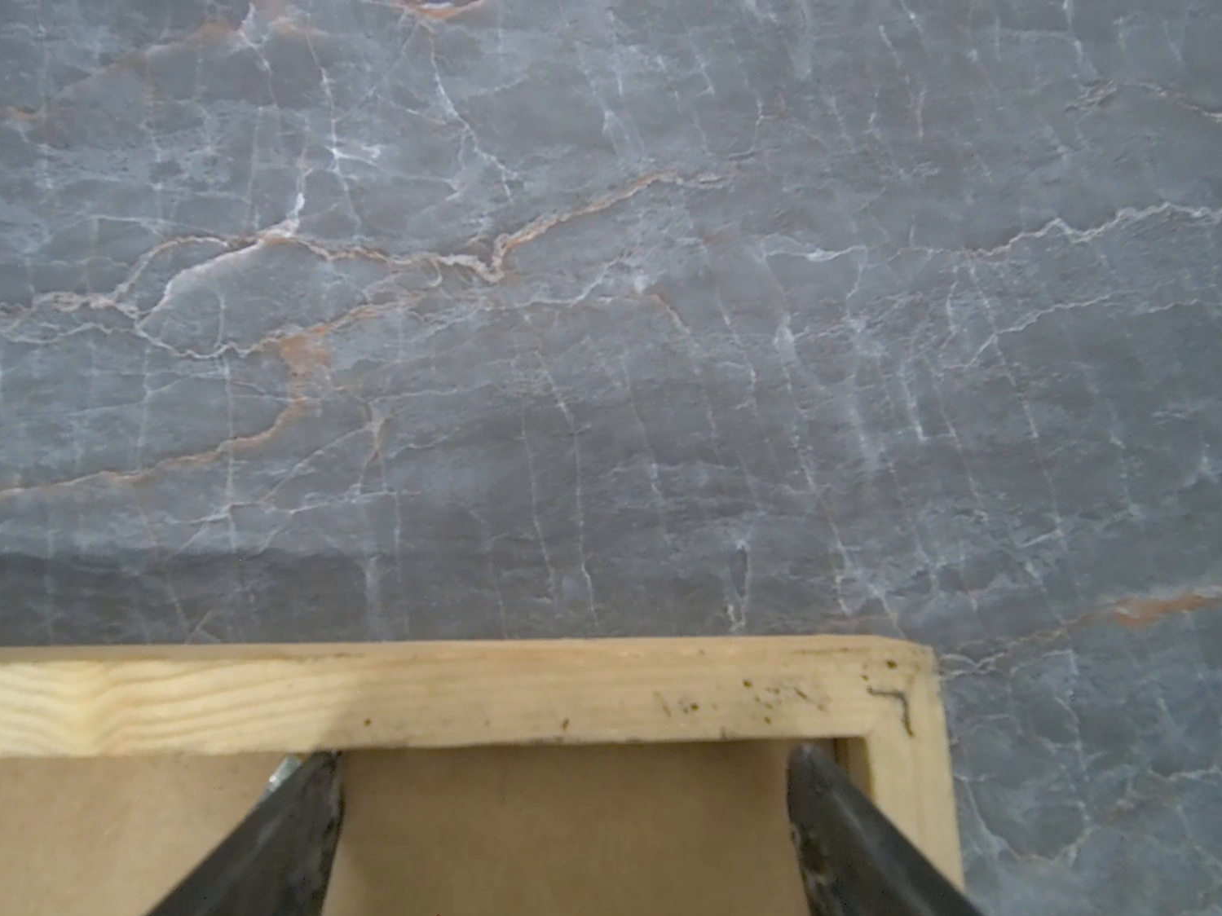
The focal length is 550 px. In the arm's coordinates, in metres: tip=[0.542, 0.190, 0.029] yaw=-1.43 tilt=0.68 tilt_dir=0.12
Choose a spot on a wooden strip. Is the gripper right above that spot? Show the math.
Wooden strip: at (86, 701)
Where the gripper would land: (557, 760)
Offset right in the image ≈ -0.078 m
Offset up in the image ≈ 0.014 m
Image right, in the arm's axes = (cos(yaw), sin(yaw)) = (cos(-1.43), sin(-1.43)) = (0.140, -0.990)
Image up, in the arm's axes = (-sin(yaw), cos(yaw)) = (0.990, 0.140)
Move = offset right × image right + offset up × image up = -0.078 × (0.140, -0.990) + 0.014 × (0.990, 0.140) = (0.003, 0.079) m
Target = tip + move = (0.542, 0.190) + (0.003, 0.079) = (0.545, 0.269) m
Length of the move = √(0.003² + 0.079²) = 0.079 m
Lined up (within 0.02 m)? 0.079 ≥ 0.02, so no
